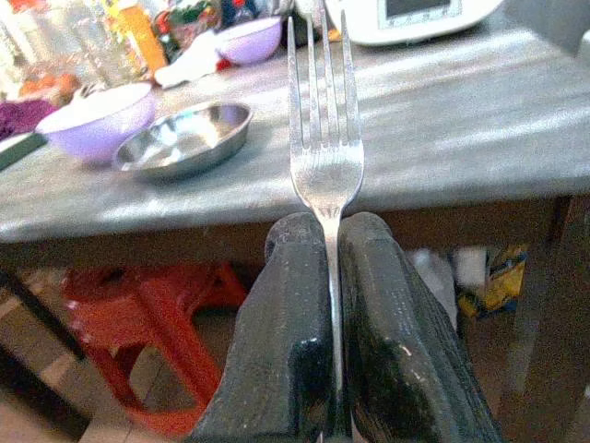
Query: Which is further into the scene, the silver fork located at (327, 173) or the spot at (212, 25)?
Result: spot at (212, 25)
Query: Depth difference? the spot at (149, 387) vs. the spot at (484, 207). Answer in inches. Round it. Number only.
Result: 28
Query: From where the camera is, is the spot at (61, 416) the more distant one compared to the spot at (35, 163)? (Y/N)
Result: Y
